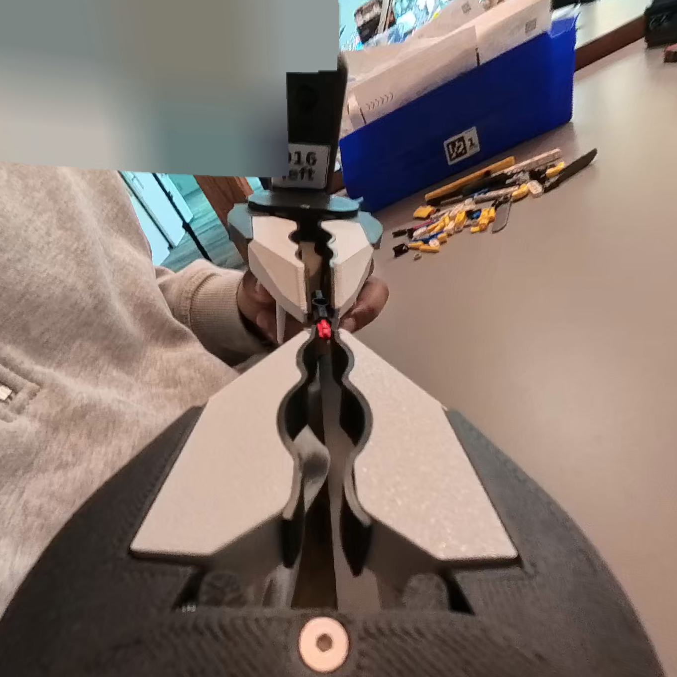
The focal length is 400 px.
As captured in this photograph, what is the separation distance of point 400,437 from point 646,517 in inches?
4.99

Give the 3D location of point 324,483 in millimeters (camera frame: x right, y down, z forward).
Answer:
(-9, 85, 225)

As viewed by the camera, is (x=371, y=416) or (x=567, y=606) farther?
(x=371, y=416)

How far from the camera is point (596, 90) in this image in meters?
0.573

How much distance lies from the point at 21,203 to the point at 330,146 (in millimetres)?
179

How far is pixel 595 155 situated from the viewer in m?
0.402

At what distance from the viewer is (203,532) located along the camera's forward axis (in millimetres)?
64

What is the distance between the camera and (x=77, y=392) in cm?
19.0

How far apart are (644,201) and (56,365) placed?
1.327ft

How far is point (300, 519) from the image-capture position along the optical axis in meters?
0.074

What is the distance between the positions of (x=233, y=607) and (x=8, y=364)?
0.599ft

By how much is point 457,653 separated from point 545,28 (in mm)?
597

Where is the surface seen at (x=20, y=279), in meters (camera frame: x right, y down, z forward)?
(-0.155, -0.028, 0.193)

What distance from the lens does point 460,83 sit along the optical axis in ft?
1.588

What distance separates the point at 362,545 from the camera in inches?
2.78

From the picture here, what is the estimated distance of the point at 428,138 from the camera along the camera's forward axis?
51.7cm

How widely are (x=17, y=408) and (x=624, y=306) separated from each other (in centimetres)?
31.4

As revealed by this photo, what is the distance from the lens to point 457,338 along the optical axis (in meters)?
0.277

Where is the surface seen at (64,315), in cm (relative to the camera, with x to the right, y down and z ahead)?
(-14.7, -1.1, 21.1)
